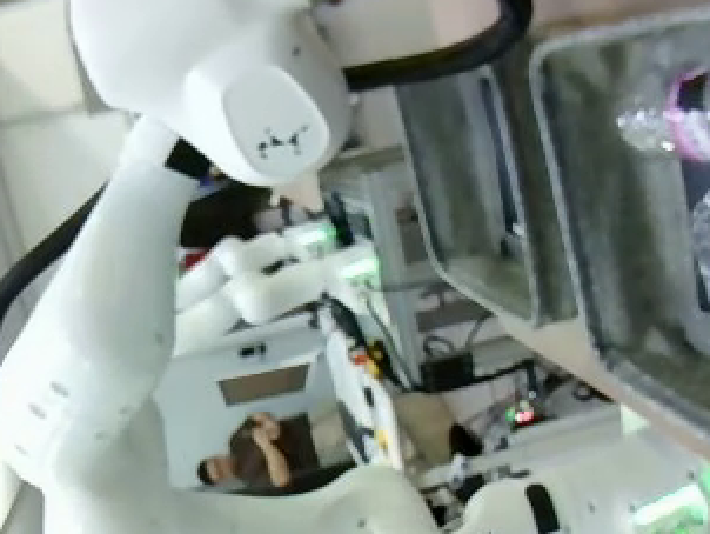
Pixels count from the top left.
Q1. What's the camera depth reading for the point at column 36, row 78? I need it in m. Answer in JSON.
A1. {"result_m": 5.45}

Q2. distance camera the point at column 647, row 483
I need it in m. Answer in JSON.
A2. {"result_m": 0.86}

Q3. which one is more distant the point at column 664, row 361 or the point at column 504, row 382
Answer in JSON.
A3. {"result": "point at column 504, row 382"}

